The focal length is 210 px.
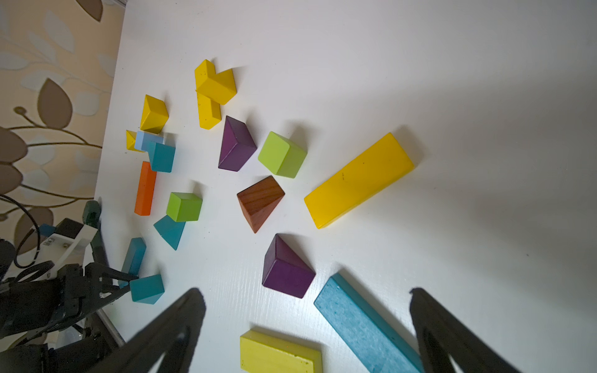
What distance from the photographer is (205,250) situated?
10.99 inches

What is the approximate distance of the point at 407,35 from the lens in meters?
0.171

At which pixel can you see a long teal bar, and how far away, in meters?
[361,322], 0.155 meters

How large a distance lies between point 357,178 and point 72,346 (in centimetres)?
58.9

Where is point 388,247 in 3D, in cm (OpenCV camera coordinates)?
(6.7, 4.8, 16.5)

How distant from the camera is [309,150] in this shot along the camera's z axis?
20.9 cm

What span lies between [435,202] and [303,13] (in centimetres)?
22.4

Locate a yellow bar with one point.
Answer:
[278,353]

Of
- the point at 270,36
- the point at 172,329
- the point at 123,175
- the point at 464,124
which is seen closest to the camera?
the point at 172,329

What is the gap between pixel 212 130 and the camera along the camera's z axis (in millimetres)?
295

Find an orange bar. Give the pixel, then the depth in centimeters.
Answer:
(144, 188), 36.2 centimeters

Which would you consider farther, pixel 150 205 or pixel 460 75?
pixel 150 205

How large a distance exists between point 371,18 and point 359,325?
0.790ft

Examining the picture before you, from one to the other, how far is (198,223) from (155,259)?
0.404 ft

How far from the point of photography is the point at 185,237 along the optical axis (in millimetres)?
306

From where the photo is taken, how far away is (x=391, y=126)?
0.171 metres

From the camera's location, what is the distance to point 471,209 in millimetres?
141

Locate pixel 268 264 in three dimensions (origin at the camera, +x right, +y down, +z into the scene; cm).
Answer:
(-3.2, 7.1, 19.4)

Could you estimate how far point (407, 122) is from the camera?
0.542 ft

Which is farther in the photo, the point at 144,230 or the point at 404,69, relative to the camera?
the point at 144,230

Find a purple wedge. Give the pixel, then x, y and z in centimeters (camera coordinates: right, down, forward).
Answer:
(287, 267), at (-1.4, 7.0, 18.5)
